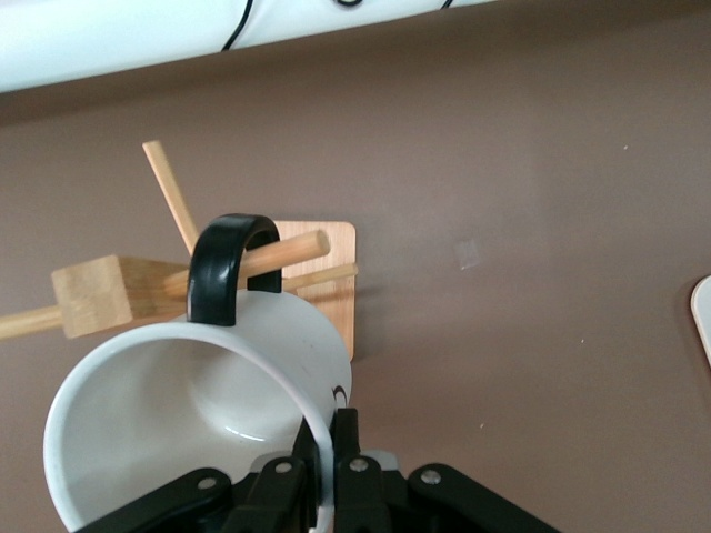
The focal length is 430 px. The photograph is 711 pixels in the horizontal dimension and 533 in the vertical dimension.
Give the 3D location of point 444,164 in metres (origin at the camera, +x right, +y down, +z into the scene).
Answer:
(0.098, -0.121, 0.489)

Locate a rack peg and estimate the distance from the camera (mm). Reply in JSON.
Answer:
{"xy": [292, 249], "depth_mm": 159}

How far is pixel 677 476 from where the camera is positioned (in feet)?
1.543

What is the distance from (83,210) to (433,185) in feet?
1.337

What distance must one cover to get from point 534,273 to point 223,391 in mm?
387

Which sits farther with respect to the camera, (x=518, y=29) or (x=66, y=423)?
(x=518, y=29)

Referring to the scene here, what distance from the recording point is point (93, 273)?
0.165m

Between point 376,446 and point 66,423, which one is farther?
point 376,446

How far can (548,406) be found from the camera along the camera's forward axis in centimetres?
47.7

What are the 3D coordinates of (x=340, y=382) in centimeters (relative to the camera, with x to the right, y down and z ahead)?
(-0.7, 4.2, 16.2)

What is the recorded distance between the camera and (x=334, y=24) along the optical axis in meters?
0.498

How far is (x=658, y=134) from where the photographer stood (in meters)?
0.484

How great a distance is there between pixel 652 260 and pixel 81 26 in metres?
0.686

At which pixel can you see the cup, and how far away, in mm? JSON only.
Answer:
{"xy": [168, 432], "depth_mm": 175}

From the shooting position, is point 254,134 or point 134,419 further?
point 254,134

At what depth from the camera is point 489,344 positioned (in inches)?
18.93

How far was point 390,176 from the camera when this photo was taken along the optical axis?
1.609ft

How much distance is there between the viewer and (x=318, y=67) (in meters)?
0.497

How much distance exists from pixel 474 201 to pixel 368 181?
0.403 ft
